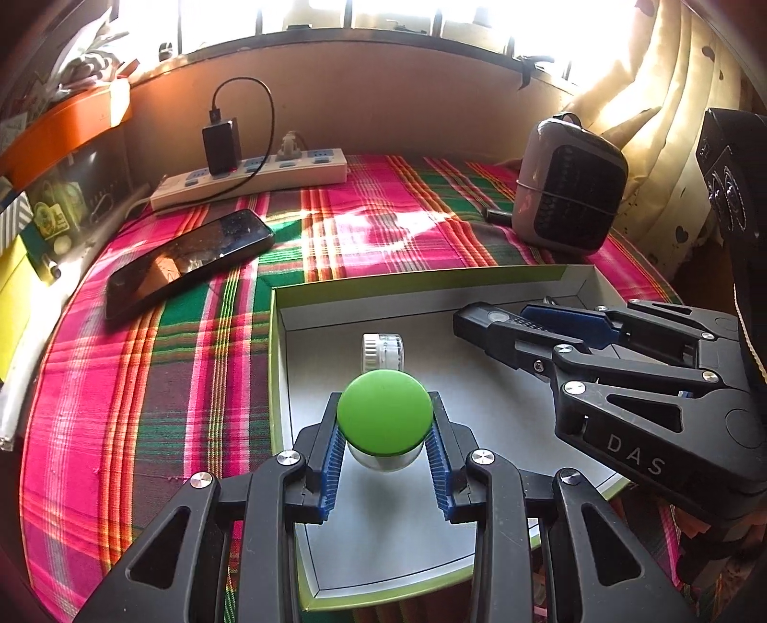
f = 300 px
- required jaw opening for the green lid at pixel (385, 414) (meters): 0.033
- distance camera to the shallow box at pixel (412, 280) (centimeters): 16.6
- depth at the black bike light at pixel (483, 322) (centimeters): 15.2
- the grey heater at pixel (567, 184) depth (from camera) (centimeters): 20.8
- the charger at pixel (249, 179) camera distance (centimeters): 28.6
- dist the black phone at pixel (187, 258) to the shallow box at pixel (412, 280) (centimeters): 18.3
